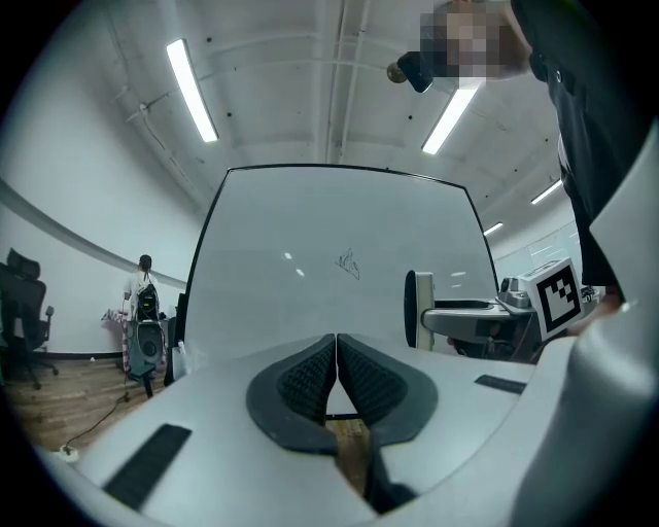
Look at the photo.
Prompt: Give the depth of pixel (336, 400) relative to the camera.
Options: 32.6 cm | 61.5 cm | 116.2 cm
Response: 32.6 cm

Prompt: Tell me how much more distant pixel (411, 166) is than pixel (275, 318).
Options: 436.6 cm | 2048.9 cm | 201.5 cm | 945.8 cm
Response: 201.5 cm

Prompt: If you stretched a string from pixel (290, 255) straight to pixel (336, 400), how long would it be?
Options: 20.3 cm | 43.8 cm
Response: 43.8 cm

